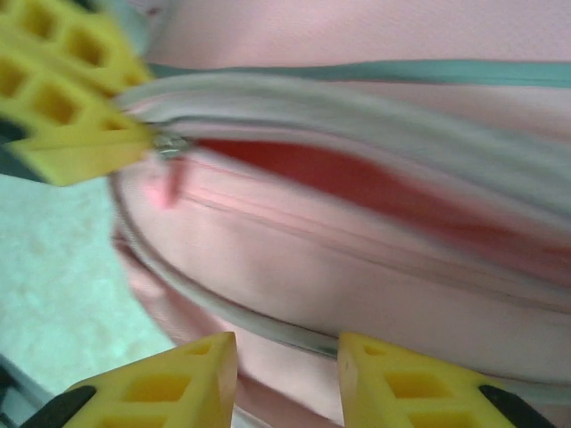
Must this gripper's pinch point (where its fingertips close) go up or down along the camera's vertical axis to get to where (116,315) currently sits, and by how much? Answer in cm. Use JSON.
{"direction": "down", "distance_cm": 3.8}

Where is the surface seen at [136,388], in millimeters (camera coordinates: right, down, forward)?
(-29, 33, 67)

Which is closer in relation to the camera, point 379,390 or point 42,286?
point 379,390

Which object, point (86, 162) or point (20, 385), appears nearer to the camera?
point (86, 162)

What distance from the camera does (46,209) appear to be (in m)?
0.313

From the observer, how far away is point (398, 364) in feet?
0.237

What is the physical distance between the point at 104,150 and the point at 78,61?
2.6 centimetres

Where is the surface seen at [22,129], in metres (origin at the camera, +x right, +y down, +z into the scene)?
(-0.068, -0.023, 0.090)

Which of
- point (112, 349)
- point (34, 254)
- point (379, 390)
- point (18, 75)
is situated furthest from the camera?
point (34, 254)

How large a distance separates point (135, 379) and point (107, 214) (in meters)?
0.243

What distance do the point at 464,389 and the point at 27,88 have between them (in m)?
0.123

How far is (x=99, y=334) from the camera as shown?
265 millimetres

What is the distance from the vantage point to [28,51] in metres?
0.092

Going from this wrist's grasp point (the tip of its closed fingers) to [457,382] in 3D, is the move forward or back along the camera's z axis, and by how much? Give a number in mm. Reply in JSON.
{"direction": "back", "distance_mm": 28}

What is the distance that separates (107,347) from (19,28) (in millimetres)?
231

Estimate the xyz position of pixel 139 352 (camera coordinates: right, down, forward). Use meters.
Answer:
(-0.104, 0.096, 0.247)

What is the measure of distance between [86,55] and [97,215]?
20.4cm

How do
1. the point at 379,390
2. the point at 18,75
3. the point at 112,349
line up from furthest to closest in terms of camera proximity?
1. the point at 112,349
2. the point at 18,75
3. the point at 379,390

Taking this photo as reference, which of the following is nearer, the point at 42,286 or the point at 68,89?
the point at 68,89

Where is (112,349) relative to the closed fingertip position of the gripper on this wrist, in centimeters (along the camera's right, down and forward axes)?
(-12.9, 6.3, 16.4)

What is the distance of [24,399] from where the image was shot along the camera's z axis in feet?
0.941

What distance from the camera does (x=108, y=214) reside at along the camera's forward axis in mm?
279

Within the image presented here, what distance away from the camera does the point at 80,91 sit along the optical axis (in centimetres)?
9.9

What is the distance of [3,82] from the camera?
0.093 meters

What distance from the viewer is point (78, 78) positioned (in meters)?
0.099

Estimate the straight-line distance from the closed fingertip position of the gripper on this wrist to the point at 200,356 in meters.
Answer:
0.026

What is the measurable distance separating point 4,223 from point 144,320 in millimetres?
203
